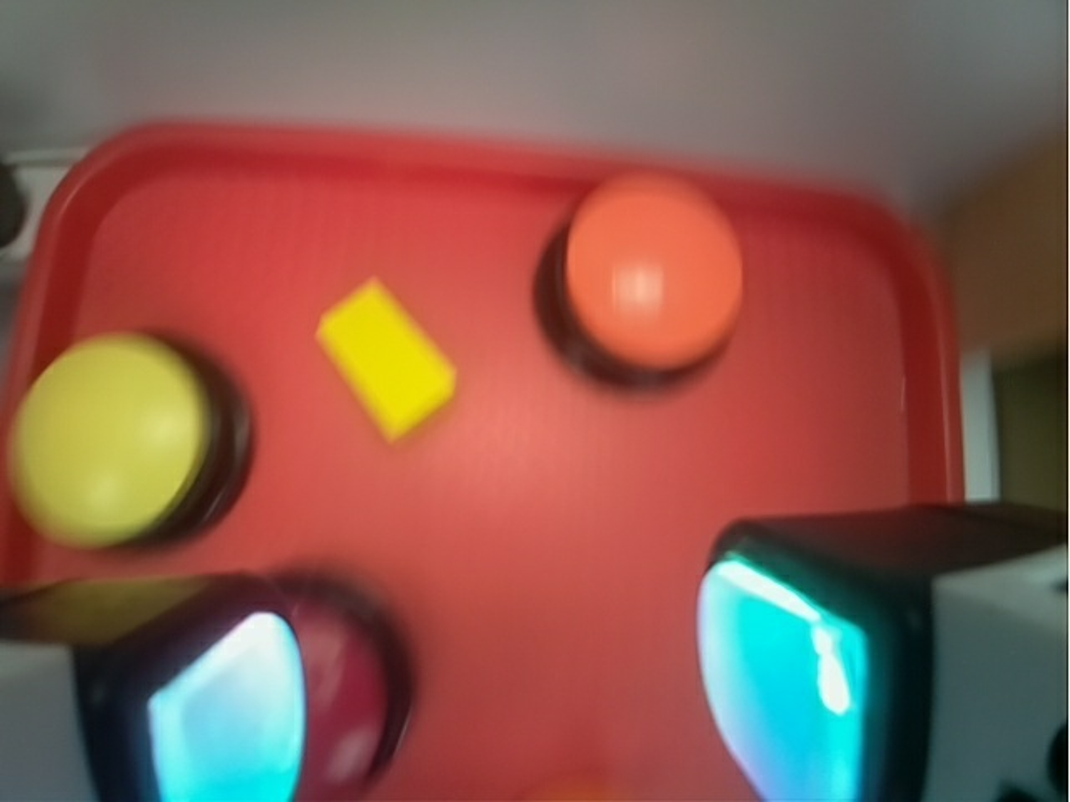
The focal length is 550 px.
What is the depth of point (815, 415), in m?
0.25
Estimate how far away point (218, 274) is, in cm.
23.3
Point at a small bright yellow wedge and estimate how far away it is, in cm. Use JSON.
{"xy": [387, 358], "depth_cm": 22.5}
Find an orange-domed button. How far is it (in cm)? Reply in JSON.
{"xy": [654, 269], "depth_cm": 21.3}
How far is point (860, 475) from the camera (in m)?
0.24
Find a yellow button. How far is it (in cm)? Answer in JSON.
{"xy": [104, 440], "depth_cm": 18.9}
